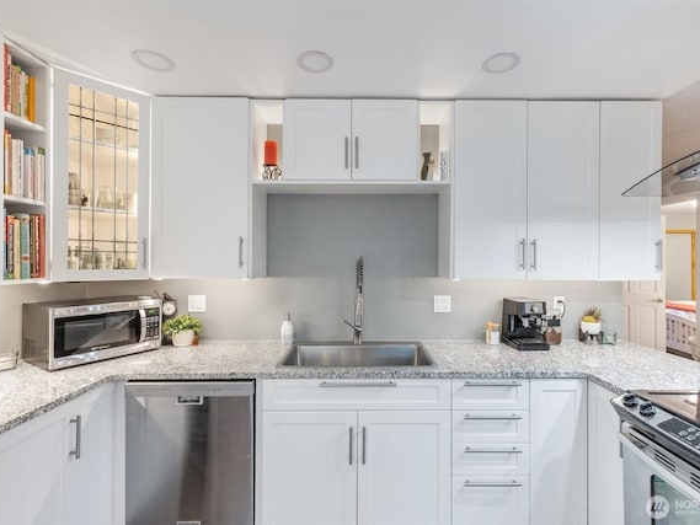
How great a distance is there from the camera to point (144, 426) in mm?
1689

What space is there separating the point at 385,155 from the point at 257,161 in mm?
774

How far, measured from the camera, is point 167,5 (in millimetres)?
1347

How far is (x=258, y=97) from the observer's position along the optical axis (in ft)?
6.72

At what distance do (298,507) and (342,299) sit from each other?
1.15 m

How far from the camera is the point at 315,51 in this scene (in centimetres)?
160

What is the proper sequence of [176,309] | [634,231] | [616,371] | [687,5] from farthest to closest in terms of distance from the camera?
1. [176,309]
2. [634,231]
3. [616,371]
4. [687,5]

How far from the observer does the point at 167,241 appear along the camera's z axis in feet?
6.72

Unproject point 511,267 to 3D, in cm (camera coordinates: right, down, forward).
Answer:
(93, 3, 199)

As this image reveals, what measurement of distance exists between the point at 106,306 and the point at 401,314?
1.67 metres

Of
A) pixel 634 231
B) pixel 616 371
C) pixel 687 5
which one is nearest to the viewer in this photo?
pixel 687 5

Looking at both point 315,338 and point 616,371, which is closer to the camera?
point 616,371

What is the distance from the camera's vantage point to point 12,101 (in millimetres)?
1619

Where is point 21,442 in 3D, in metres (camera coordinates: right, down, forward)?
(-1.12, 0.61, 1.26)

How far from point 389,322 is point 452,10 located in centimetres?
170

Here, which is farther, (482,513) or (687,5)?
(482,513)

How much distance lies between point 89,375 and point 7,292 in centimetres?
65

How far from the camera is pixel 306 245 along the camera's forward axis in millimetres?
2357

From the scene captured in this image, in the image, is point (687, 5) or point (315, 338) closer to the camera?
point (687, 5)

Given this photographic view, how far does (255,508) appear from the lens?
1.69m

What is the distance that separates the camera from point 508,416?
166 cm

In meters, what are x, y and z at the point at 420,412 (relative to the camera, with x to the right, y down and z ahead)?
(0.34, 0.72, 1.69)

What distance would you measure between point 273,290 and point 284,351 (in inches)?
17.0
